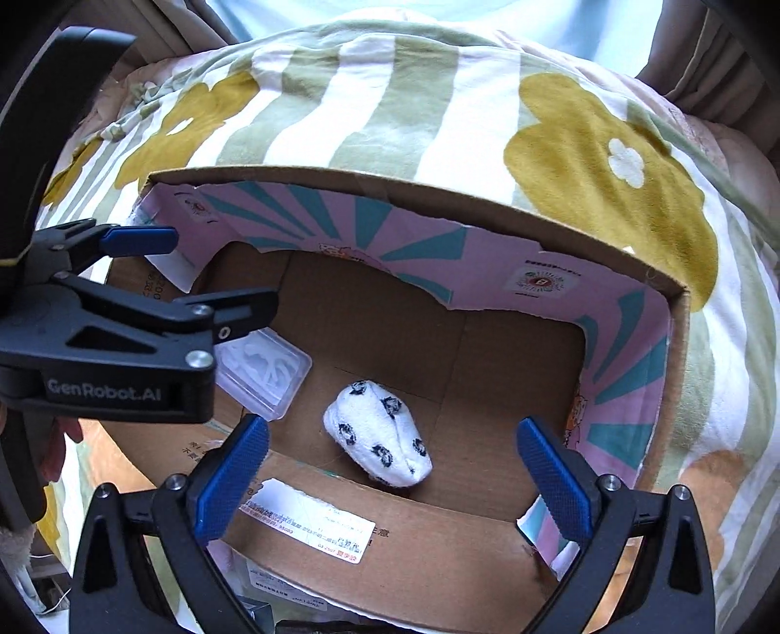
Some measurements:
[request] What's the actual width across the spotted sock, in mm?
[reply] 44mm
[request] Quick one: depth of the spotted sock, in mm?
[reply] 156mm
